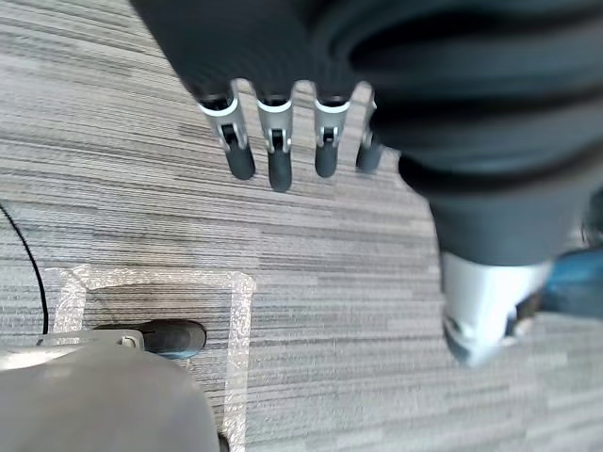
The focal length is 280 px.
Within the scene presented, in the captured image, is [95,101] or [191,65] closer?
[191,65]

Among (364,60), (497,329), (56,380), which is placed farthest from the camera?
(56,380)

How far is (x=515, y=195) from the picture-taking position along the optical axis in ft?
0.264

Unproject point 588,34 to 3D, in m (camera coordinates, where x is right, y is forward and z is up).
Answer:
(0.050, 0.050, 0.036)

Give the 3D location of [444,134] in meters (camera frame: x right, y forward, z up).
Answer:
(0.033, 0.072, 0.025)

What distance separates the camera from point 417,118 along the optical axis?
7.4 cm

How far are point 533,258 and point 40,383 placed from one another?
31.3 centimetres

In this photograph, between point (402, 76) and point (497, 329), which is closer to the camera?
point (402, 76)

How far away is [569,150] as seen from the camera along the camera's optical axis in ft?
0.241

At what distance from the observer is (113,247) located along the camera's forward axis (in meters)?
0.520

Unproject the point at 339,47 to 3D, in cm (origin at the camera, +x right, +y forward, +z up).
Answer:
(0.6, 6.0, 3.9)

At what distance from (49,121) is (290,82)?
66.5cm

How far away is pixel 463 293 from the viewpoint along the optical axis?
0.457 ft

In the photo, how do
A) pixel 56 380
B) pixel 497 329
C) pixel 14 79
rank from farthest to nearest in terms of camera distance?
1. pixel 14 79
2. pixel 56 380
3. pixel 497 329

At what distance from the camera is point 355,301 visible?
0.648 m

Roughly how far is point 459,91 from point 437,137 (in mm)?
13

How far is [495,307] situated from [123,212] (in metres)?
0.595

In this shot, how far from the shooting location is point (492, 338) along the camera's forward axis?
16.1 cm

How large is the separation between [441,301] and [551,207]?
0.714m

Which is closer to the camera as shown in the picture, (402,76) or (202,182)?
(402,76)

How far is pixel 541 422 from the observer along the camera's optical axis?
0.790 meters

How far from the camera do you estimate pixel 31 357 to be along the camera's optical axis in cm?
24.7
